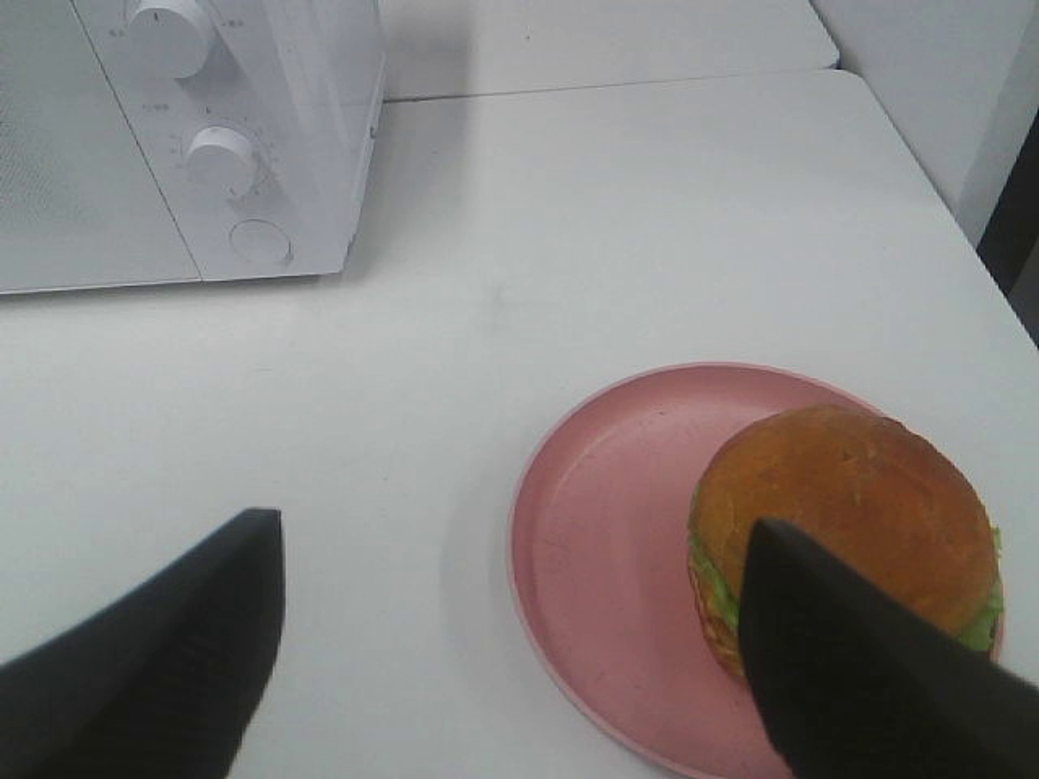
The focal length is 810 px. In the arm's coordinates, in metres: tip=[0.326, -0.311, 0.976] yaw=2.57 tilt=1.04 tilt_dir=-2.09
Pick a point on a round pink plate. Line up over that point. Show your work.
Round pink plate: pixel (601, 520)
Spot straight below the gripper: below the picture
Offset right in the picture ≈ 0.023 m
Offset up in the picture ≈ 0.146 m
Picture right, in the arm's axes = (cos(yaw), sin(yaw)) = (cos(2.57), sin(2.57)) = (-0.841, 0.541)
Picture up, in the arm's axes = (-sin(yaw), cos(yaw)) = (-0.541, -0.841)
Move = offset right × picture right + offset up × picture up = 0.023 × (-0.841, 0.541) + 0.146 × (-0.541, -0.841) = (-0.098, -0.110) m
Goal = tip + move = (0.326, -0.311) + (-0.098, -0.110) = (0.228, -0.421) m
Length of the move = √((-0.098)² + (-0.110)²) = 0.147 m
Lined up already (within 0.02 m)? 0.147 ≥ 0.02, so no
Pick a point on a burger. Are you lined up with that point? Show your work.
Burger: pixel (844, 486)
Spot straight below the gripper: below the picture
Offset right in the picture ≈ 0.103 m
Offset up in the picture ≈ 0.102 m
Picture right, in the arm's axes = (cos(yaw), sin(yaw)) = (cos(2.57), sin(2.57)) = (-0.841, 0.541)
Picture up, in the arm's axes = (-sin(yaw), cos(yaw)) = (-0.541, -0.841)
Move = offset right × picture right + offset up × picture up = 0.103 × (-0.841, 0.541) + 0.102 × (-0.541, -0.841) = (-0.142, -0.030) m
Goal = tip + move = (0.326, -0.311) + (-0.142, -0.030) = (0.184, -0.341) m
Length of the move = √((-0.142)² + (-0.030)²) = 0.145 m
Lined up (within 0.02 m)? 0.145 ≥ 0.02, so no
